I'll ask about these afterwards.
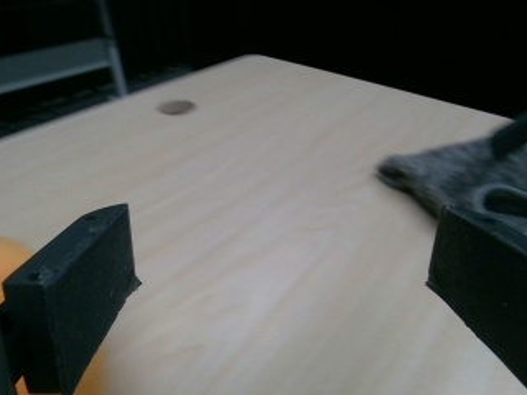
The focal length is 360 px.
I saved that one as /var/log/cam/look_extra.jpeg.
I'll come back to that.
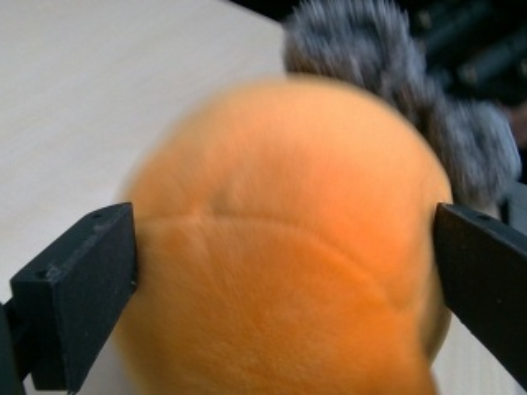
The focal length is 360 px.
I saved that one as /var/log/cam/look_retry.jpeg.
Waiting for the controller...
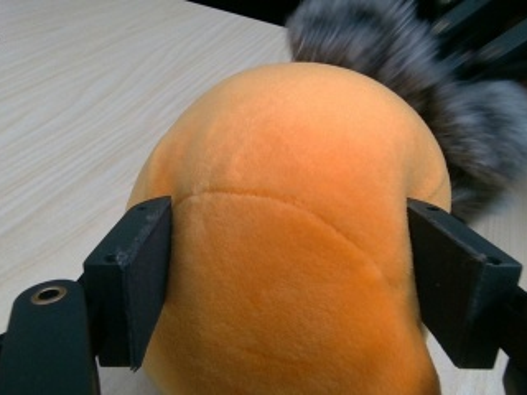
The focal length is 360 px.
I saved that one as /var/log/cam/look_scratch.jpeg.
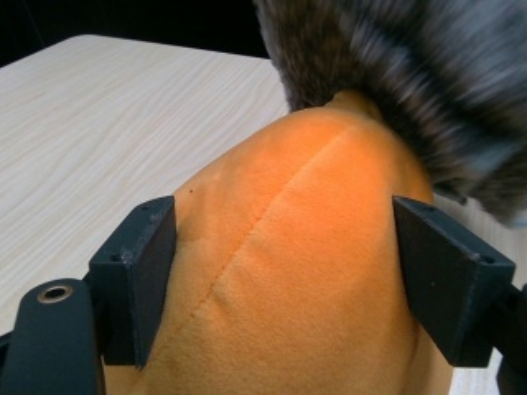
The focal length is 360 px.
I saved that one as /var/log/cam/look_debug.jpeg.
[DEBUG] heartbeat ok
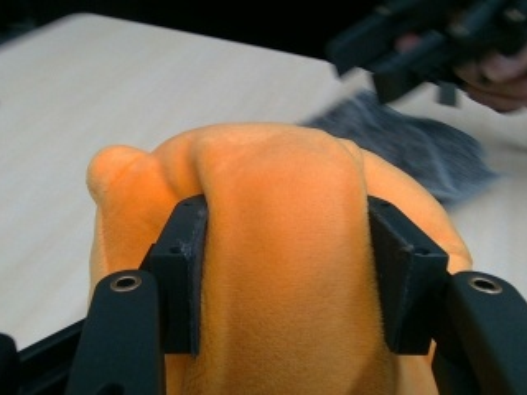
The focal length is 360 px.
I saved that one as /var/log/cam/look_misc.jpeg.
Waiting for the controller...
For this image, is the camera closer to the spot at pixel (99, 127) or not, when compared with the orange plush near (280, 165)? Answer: No
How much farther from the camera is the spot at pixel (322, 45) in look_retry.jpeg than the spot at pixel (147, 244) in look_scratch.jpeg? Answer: 5.5 cm
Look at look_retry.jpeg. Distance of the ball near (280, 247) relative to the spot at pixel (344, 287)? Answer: 1.6 cm
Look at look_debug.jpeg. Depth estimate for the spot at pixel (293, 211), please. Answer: 9.6 cm
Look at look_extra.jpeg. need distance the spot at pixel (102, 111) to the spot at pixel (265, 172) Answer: 26.4 cm
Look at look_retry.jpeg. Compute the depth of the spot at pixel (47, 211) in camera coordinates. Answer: 18.2 cm
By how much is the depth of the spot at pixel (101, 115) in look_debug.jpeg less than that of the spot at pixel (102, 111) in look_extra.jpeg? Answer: 12.7 cm
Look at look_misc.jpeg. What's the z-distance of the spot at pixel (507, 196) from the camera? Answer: 27.6 cm
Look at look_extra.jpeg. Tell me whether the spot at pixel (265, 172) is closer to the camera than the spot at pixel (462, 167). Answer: No
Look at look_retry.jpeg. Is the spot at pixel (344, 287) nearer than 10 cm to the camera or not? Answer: Yes
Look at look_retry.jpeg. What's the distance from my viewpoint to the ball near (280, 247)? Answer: 7.9 cm
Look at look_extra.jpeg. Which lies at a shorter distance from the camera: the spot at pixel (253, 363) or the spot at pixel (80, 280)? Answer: The spot at pixel (80, 280)
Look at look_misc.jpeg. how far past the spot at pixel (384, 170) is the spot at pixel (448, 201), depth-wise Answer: 14.8 cm
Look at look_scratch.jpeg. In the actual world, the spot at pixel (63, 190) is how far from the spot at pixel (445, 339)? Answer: 20.8 cm
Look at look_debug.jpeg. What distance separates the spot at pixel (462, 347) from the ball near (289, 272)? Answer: 3.7 cm
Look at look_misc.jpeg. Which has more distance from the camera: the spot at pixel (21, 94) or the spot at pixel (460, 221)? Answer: The spot at pixel (21, 94)
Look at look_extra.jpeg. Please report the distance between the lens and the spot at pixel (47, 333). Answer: 6.1 cm
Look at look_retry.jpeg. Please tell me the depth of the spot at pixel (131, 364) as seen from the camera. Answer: 9.1 cm
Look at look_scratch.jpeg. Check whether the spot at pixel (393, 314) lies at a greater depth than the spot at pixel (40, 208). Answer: No
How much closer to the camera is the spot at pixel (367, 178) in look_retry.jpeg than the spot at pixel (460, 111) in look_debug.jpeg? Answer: 4.5 cm
